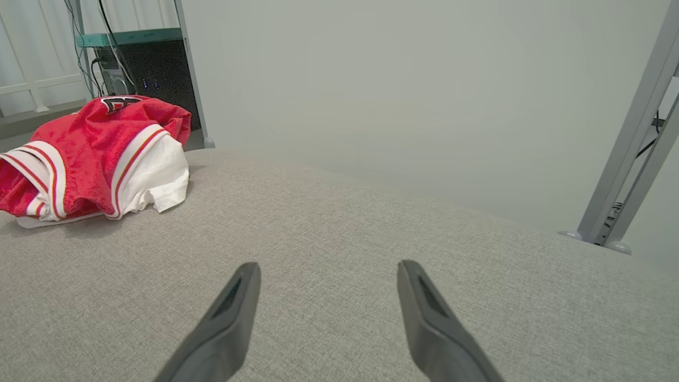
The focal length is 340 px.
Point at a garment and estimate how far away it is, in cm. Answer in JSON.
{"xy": [84, 160], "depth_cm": 31.6}
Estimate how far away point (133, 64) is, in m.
1.422
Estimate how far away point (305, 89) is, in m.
0.717
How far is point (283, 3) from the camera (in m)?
0.656
